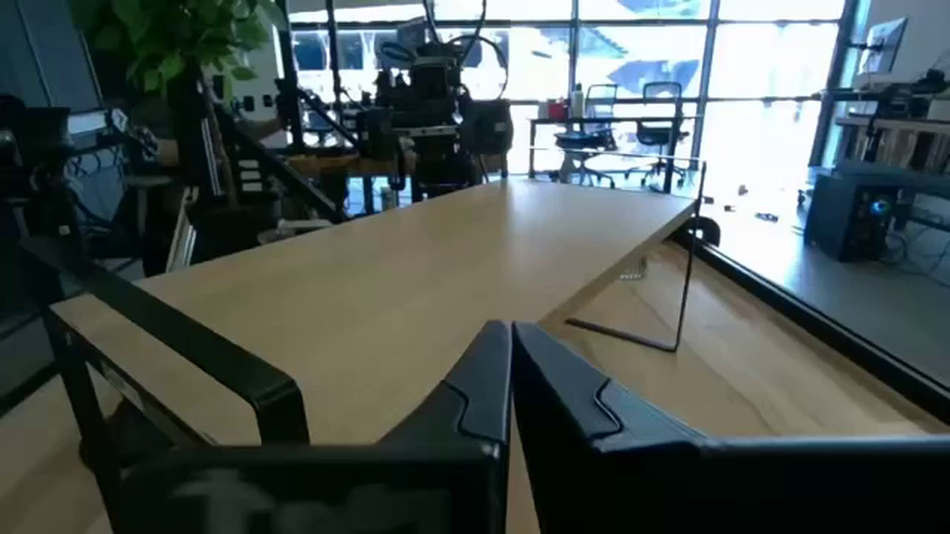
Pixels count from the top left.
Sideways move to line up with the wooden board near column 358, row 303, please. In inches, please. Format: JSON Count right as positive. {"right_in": -2.5}
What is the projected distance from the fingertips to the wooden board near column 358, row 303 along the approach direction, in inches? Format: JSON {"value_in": 4.4}
